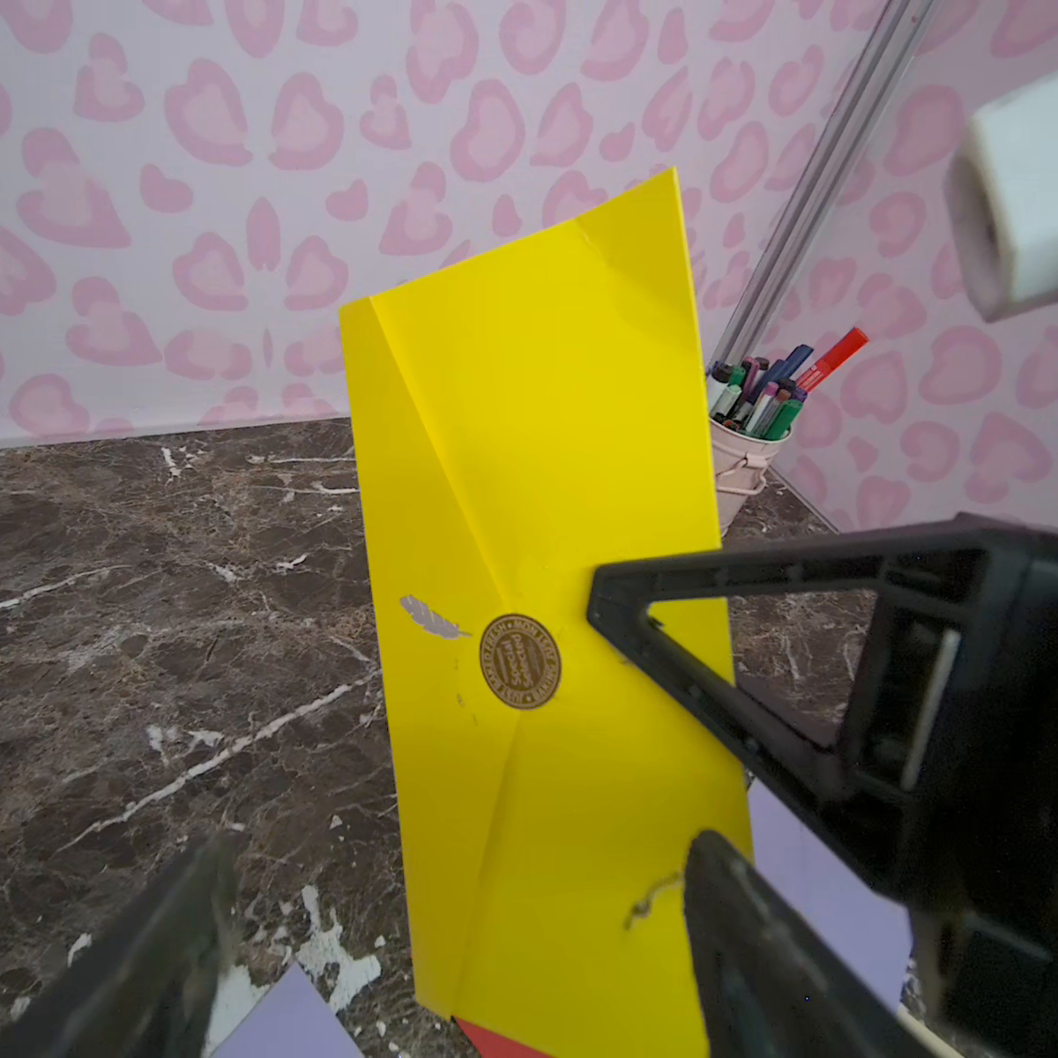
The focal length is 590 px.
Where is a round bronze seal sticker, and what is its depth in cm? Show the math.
Pixel: (517, 648)
Endpoints: (520, 614), (520, 708)
Span in the image = 708 - 614 = 94 px
Real span: about 2.3 cm
Distance = focal length * real span / span in the image = 590 * 2.3 / 94 = 14.4 cm
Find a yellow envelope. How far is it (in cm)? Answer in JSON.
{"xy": [524, 368], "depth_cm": 14.7}
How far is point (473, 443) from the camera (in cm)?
15.7
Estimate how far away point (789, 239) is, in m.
0.693
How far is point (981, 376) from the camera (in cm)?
56.7
